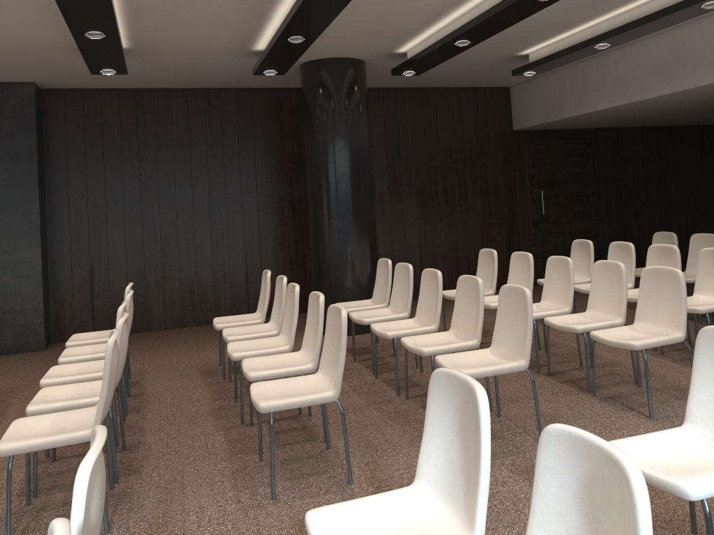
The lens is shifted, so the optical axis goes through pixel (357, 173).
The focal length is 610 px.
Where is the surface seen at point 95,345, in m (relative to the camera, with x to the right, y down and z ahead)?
(-2.12, 1.39, 4.95)

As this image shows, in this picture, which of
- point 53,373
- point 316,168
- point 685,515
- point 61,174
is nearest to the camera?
point 685,515

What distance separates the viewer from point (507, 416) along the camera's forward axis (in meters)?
4.07

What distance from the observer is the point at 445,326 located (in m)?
7.02

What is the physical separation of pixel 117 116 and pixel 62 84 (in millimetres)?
743

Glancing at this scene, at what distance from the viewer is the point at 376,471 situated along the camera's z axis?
11.1 ft

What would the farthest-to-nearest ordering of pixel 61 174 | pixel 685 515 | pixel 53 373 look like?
pixel 61 174 > pixel 53 373 > pixel 685 515

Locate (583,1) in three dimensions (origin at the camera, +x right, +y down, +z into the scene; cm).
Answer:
(202, -154, 546)

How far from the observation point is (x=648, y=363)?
5.05 metres

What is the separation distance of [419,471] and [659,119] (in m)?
8.74

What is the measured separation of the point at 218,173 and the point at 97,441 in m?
6.72

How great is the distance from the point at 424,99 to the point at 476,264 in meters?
2.63

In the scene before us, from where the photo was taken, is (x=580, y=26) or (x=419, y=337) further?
(x=580, y=26)

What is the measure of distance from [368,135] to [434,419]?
17.1 ft

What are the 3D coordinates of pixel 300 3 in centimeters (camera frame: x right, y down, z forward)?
(-40, -120, 434)

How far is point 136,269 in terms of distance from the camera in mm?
7829

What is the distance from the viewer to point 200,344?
22.6 ft

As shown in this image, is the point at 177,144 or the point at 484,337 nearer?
the point at 484,337

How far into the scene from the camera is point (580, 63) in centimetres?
808

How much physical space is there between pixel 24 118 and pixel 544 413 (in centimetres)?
643

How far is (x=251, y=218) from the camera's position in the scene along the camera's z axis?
27.3 ft

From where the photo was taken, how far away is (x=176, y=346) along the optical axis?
6867mm

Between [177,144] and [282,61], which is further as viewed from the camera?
[177,144]
